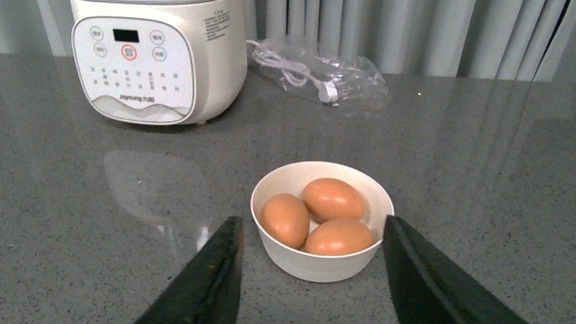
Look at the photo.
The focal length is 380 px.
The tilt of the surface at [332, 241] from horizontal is 19°.
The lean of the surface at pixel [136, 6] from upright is 32°.
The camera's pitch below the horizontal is 34°.
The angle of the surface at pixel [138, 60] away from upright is 1°.
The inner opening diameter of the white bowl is 10.9 cm.
